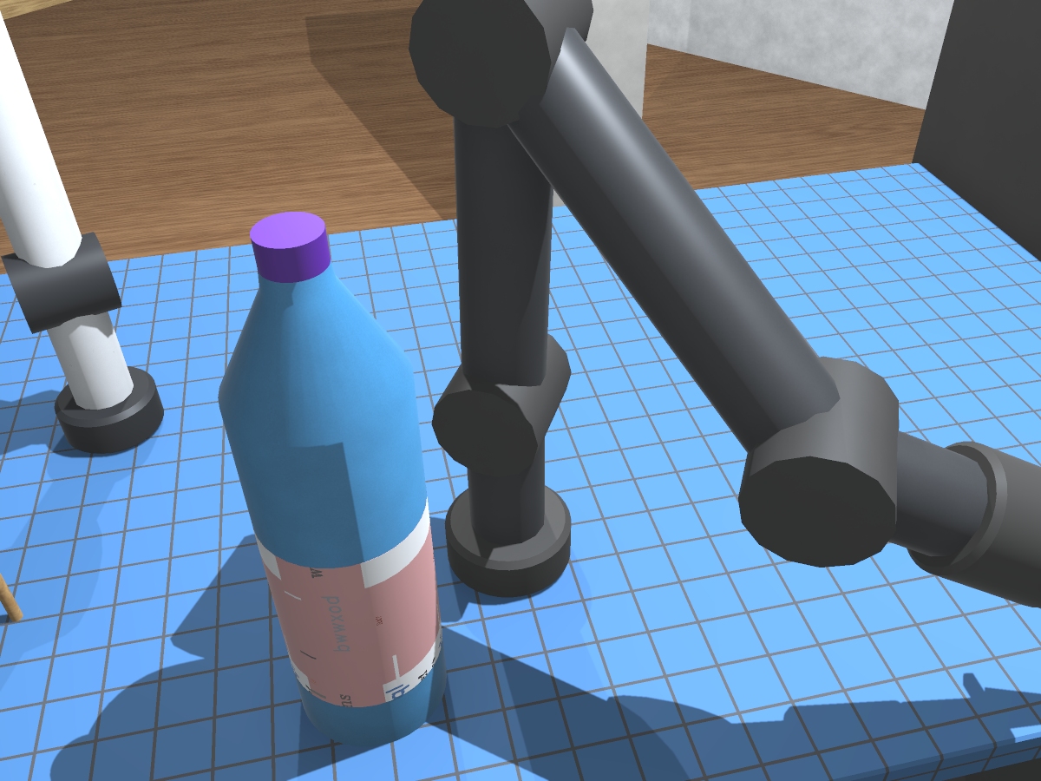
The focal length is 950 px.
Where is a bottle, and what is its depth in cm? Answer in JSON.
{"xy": [336, 491], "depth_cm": 41.9}
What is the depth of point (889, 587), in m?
0.630
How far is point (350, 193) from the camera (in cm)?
263.6
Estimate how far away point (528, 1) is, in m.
0.389
